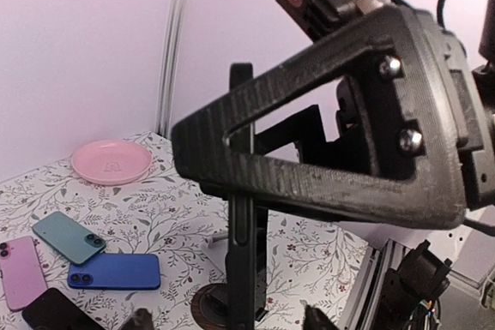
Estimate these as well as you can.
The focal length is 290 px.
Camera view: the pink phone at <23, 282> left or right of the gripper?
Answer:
Left, as far as I can tell.
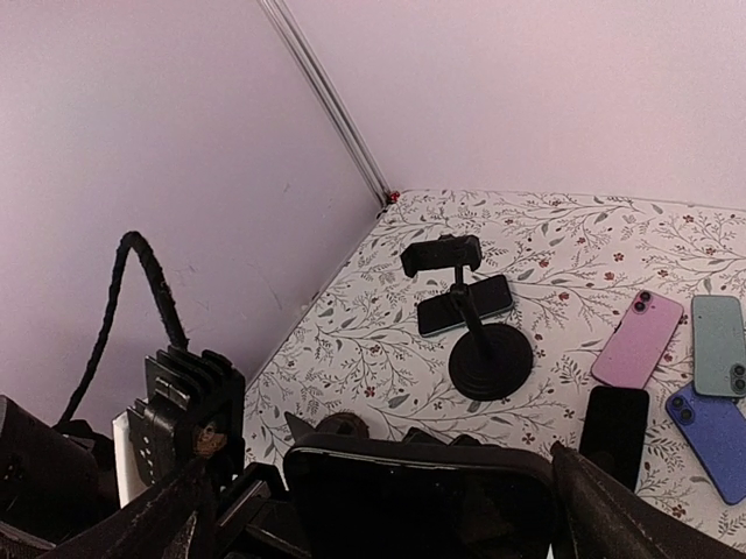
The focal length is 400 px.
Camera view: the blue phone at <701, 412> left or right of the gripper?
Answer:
Right, as far as I can tell.
